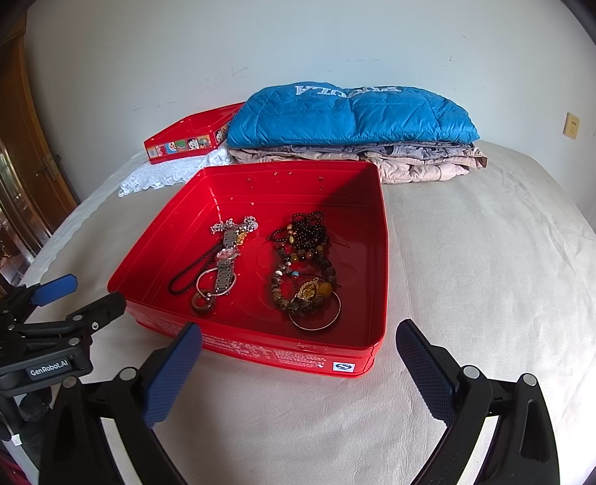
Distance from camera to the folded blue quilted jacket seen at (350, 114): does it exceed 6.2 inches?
Yes

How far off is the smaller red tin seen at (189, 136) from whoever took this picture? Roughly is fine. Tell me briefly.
19 inches from the camera.

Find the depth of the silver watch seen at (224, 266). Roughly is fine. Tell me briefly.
Around 10 inches.

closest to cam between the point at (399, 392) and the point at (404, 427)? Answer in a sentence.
Pretty sure it's the point at (404, 427).

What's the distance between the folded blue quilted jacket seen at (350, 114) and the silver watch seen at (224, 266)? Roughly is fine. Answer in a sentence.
They're about 13 inches apart.

